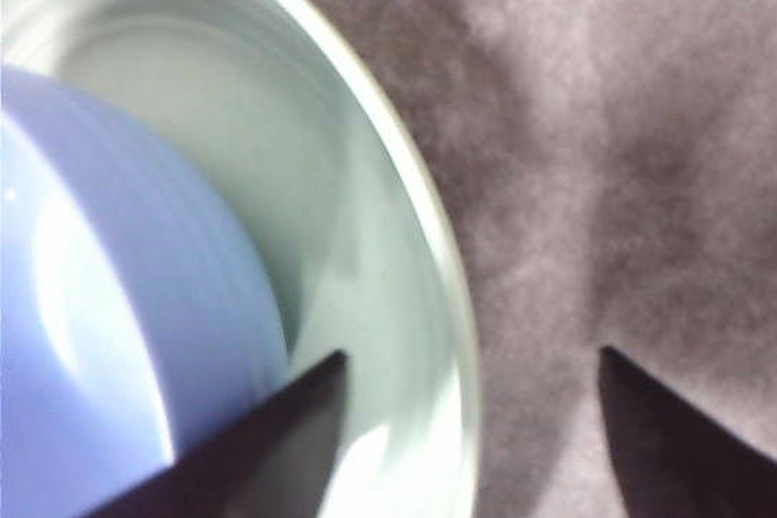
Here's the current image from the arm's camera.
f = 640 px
Input: Which way should the end effector shift to line up with the plate at column 135, row 5, left or right?
a) right
b) left
Output: b) left
Input: To center the bowl at column 145, row 335 on the gripper's axis, what sideways and vertical motion is required?
a) 4.6cm to the left and 2.4cm down
b) 4.6cm to the left and 2.4cm up
c) 4.6cm to the right and 2.4cm down
d) 4.6cm to the right and 2.4cm up
Output: b) 4.6cm to the left and 2.4cm up
Input: Distance from the jaw tips to the plate at column 135, row 5 along the approach axis?
a) 5.6cm
b) 3.8cm
Output: a) 5.6cm
